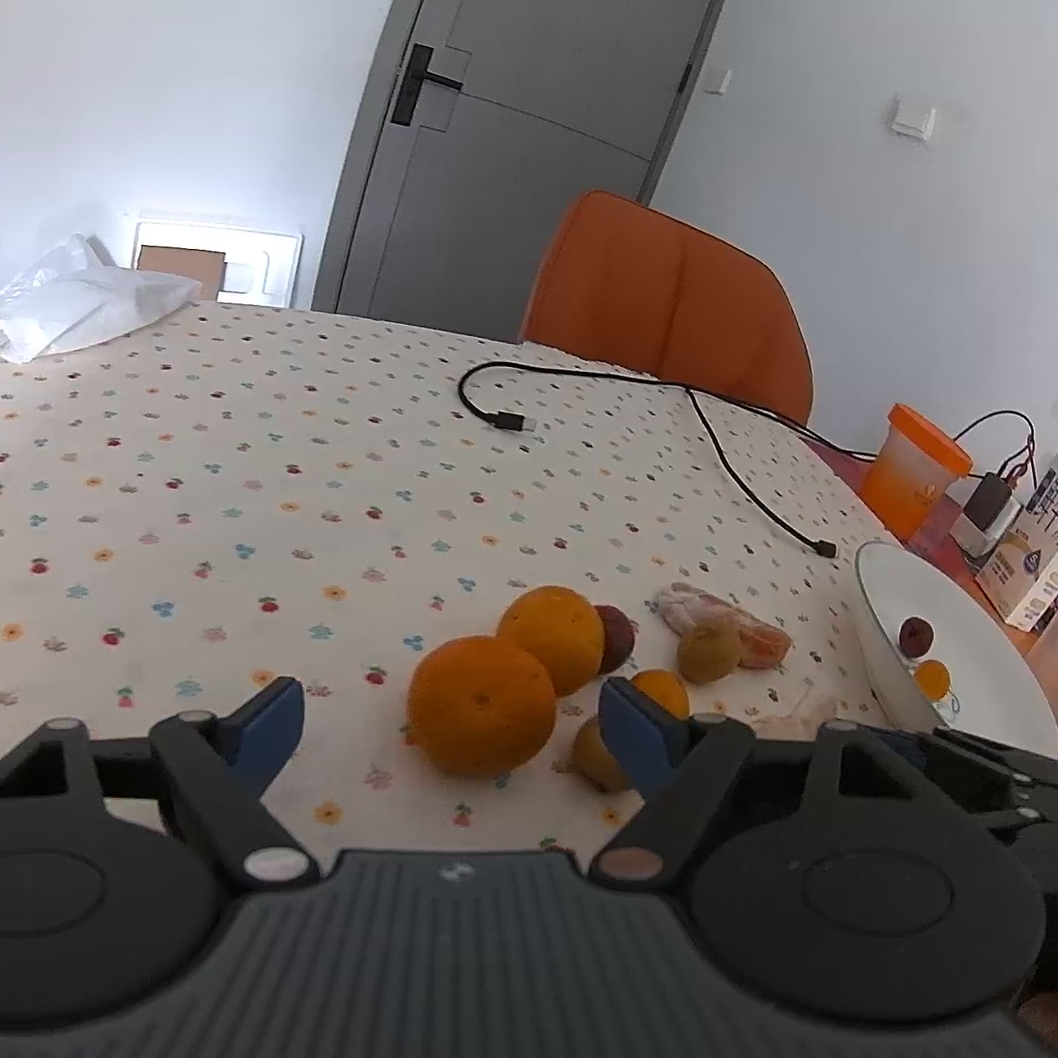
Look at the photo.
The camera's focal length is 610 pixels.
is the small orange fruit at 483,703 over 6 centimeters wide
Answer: no
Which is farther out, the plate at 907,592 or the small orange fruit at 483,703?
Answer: the plate
